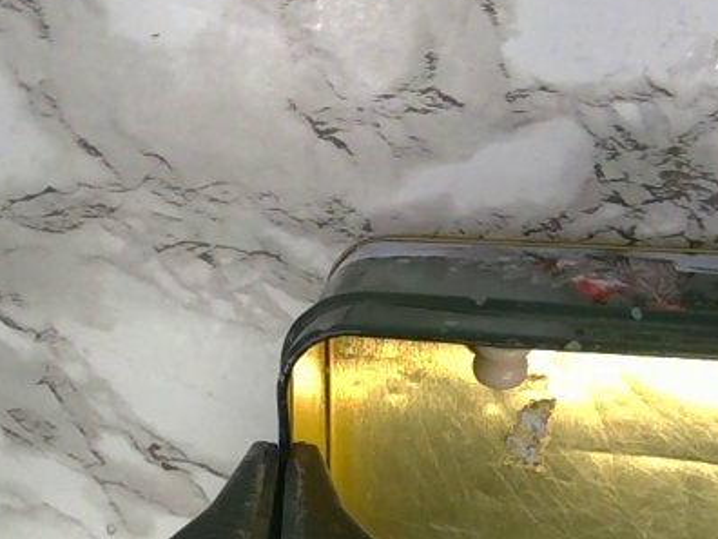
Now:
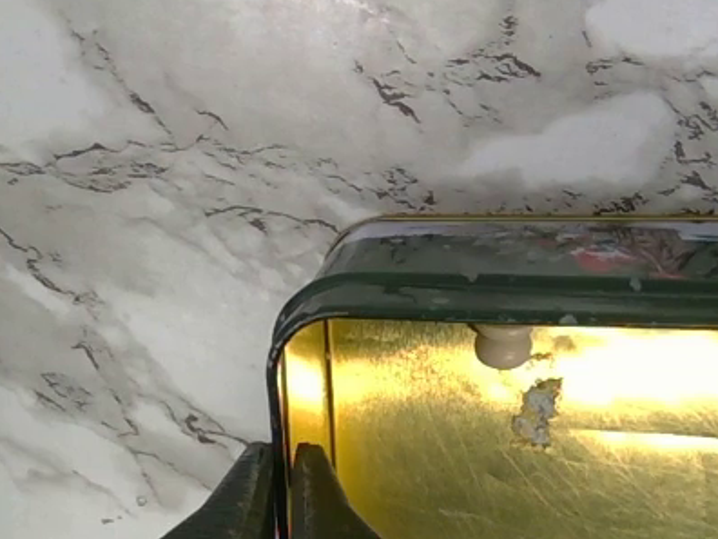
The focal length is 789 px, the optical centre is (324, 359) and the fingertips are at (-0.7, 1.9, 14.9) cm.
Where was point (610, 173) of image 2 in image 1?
[536, 195]
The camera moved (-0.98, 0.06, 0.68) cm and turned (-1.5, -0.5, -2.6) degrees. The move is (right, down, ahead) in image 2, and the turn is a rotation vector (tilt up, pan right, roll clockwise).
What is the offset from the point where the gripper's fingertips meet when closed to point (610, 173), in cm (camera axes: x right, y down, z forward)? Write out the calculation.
In image 1: (536, 195)
Lens distortion: small
With the camera's turn undone = (536, 195) rotated by (1.5, 0.5, 2.6) degrees = (552, 183)
Parallax in x = 552 - 610 = -58 px
Pixels from centre = 552 - 324 = 228 px
Depth = (focal length * move right - pixels from centre * move ahead) / parallax = (789 * (-0.98) - 228 * 0.68) / (-58) = (-773.22 - 155.04) / (-58) = -928.26 / (-58) = 16.0 cm
Right of the camera = (x - centre x) * depth / focal length = (610 - 324) * 16.0 / 789 = 5.8 cm
Down from the camera = (y - centre y) * depth / focal length = (173 - 359) * 16.0 / 789 = -3.8 cm
Offset = (right, down, depth) - fingertips = (5.8, -3.8, 16.0) - (-0.7, 1.9, 14.9) = (6.5, -5.7, 1.1) cm
Between the fingers? no
